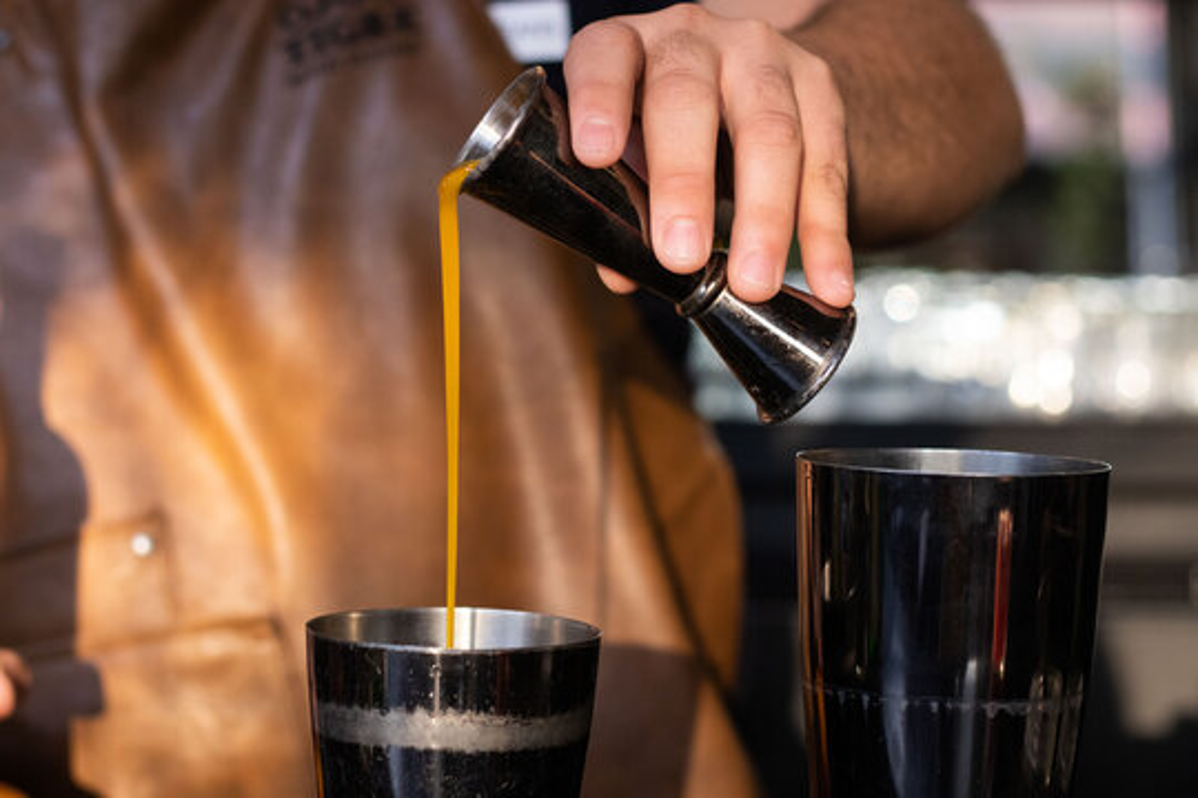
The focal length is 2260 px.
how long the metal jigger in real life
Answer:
11.8 cm
